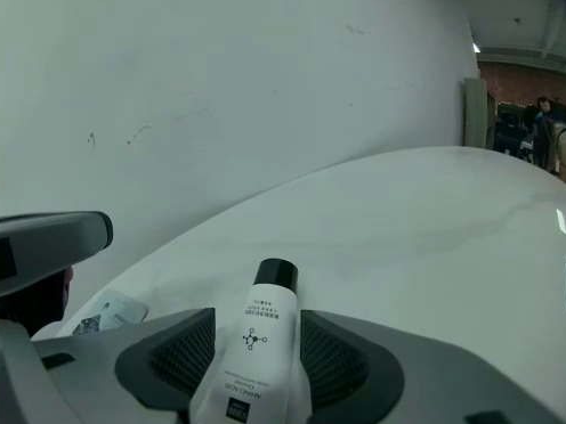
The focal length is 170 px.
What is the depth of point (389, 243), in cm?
14.7
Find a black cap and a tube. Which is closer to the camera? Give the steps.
Black cap: at (275, 271), depth ≈ 11.0 cm
Tube: at (259, 376), depth ≈ 7.3 cm
Comparison: 7.3 < 11.0
Answer: tube
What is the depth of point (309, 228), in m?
0.203
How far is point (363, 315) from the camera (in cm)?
10.3
